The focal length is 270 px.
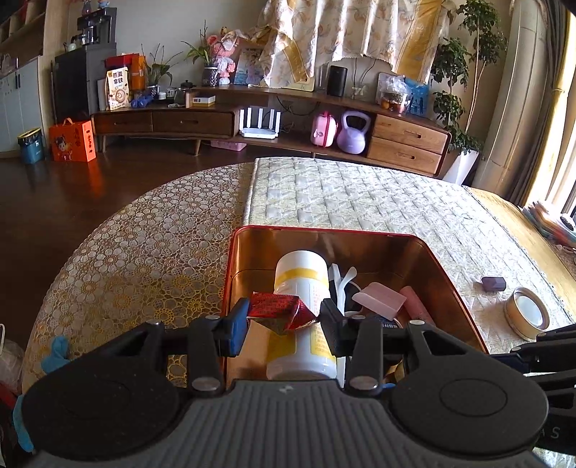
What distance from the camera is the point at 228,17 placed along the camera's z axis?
1322mm

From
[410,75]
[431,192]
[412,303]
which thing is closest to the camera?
[412,303]

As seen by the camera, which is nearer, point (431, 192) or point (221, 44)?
point (431, 192)

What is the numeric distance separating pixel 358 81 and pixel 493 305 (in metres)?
1.78

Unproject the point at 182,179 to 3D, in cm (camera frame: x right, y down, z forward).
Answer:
(-17.2, -10.1, 42.4)

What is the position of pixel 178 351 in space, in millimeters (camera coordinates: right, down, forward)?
(-38, 40, 85)

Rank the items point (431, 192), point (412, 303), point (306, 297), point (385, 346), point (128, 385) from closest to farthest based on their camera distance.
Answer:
point (128, 385)
point (385, 346)
point (306, 297)
point (412, 303)
point (431, 192)

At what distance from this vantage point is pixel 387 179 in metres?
0.51

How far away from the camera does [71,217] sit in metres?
1.07

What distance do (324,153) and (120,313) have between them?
1.55 metres

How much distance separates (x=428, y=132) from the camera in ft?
4.60

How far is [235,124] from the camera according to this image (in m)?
1.53

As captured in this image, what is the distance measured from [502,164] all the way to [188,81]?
2.26 m

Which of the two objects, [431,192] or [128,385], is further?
[431,192]

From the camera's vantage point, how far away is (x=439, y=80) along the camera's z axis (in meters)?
1.33

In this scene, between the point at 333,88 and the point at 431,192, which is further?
the point at 333,88

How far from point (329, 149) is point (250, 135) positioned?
50.7 centimetres

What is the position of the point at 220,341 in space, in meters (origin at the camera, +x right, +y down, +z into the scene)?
(-0.023, 0.037, 0.091)

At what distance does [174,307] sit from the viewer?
22.7cm

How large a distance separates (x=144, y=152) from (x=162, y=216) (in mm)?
1701

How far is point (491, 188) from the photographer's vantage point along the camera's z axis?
1.46 meters

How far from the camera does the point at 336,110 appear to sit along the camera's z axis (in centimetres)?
153.5

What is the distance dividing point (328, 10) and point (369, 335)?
1.85 m
